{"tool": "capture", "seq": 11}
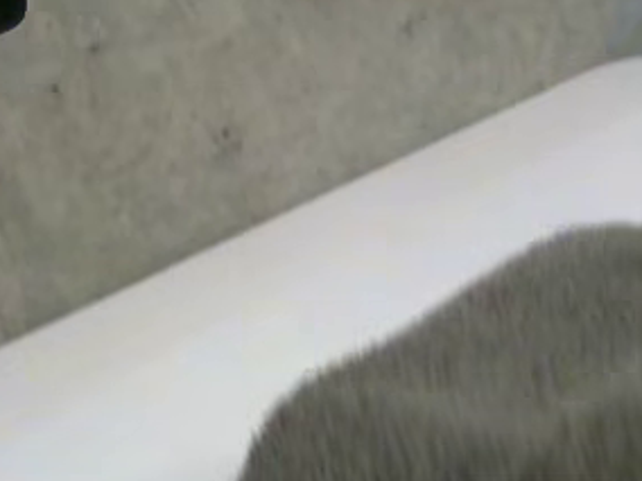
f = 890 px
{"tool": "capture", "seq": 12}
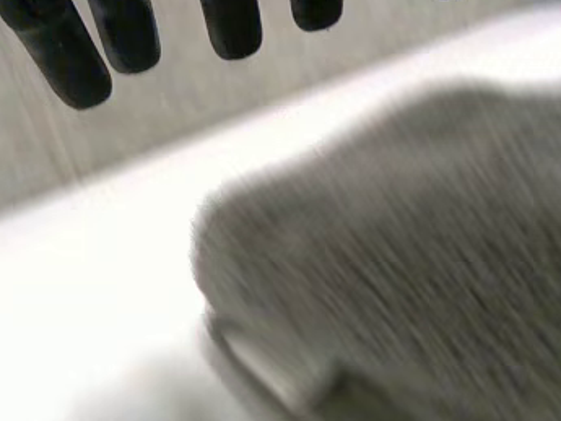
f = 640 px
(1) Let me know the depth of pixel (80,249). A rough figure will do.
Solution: 19 in
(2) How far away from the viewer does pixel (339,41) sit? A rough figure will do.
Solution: 30 in
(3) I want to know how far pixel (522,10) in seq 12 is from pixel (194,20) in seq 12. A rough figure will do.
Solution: 20 in
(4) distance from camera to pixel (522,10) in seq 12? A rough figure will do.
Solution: 36 in
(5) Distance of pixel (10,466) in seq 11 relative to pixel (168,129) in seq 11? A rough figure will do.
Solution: 12 in
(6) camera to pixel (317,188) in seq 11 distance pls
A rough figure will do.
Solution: 29 in
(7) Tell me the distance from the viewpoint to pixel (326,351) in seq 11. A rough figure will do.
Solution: 18 in
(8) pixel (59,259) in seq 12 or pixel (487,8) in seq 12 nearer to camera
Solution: pixel (59,259) in seq 12
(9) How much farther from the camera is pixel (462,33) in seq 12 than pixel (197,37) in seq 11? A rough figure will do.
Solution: 7 in
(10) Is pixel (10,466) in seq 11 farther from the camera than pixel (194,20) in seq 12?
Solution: nope
